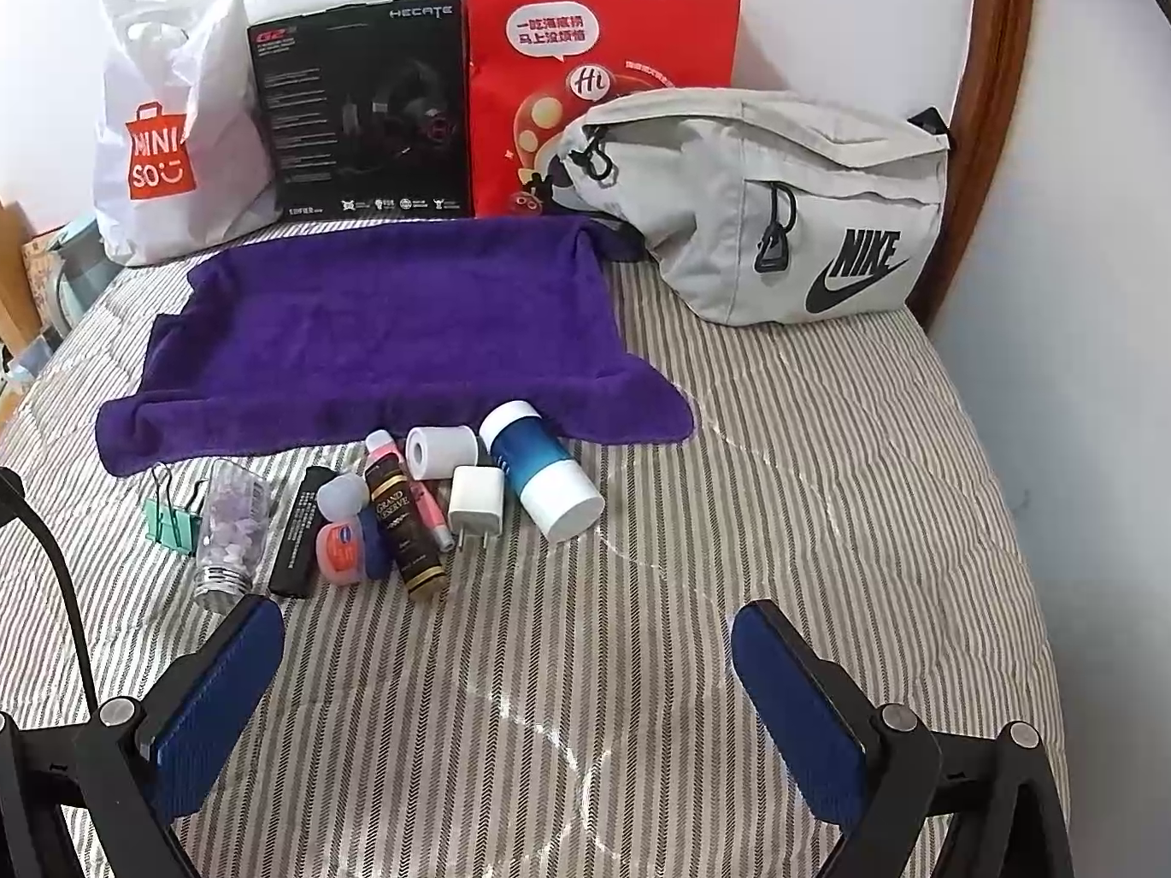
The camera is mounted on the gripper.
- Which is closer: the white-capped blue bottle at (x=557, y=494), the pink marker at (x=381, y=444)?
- The white-capped blue bottle
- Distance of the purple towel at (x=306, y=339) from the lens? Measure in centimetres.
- 37 centimetres
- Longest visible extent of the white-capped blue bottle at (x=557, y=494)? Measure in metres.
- 0.08 metres
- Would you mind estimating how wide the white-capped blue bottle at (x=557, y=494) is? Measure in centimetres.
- 3 centimetres
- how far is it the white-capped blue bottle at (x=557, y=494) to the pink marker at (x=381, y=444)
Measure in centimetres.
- 11 centimetres
